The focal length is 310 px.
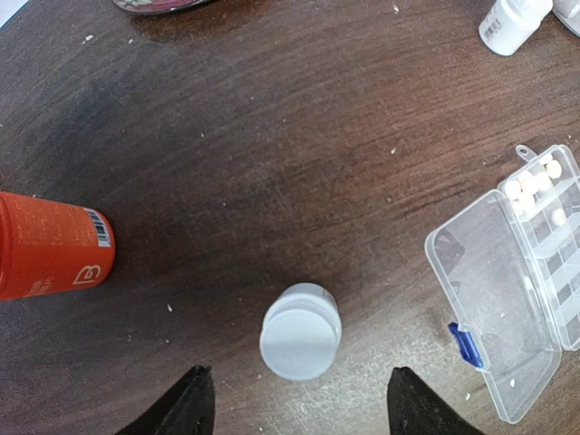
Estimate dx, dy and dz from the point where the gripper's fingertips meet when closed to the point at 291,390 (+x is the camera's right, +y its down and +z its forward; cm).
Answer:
(-0.5, 4.2, 6.8)

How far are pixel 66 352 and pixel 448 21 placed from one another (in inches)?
14.77

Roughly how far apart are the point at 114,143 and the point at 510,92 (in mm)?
277

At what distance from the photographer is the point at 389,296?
162 mm

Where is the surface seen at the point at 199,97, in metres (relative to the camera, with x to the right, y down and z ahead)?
(-0.063, -0.082, 0.176)

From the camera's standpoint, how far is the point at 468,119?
0.165m

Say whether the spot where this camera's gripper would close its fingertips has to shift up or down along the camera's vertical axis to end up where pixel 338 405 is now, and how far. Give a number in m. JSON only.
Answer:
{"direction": "down", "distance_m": 0.053}

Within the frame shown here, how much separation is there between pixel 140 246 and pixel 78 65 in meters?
0.171

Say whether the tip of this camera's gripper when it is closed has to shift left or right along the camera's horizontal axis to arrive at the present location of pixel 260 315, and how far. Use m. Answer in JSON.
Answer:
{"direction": "left", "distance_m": 0.022}

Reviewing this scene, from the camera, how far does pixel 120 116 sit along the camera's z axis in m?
0.179

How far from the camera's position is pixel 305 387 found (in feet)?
0.528

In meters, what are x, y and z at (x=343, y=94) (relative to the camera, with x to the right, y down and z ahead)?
(0.027, -0.079, 0.170)

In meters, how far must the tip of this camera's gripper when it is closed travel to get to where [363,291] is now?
0.080

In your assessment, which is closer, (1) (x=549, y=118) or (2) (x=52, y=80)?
(1) (x=549, y=118)

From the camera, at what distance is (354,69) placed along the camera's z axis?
17.1 cm

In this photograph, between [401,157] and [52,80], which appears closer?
[401,157]

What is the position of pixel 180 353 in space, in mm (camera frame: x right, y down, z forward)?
(-72, 78, 166)

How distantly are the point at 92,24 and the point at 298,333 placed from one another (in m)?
0.299

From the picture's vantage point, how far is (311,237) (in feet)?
0.545

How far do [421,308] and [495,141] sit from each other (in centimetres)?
11.6

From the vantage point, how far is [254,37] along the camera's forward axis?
176 mm

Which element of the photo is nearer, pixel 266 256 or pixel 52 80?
pixel 266 256

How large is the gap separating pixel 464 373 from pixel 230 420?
14.9cm

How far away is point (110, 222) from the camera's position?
0.571ft

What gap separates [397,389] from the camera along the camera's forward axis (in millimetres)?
83
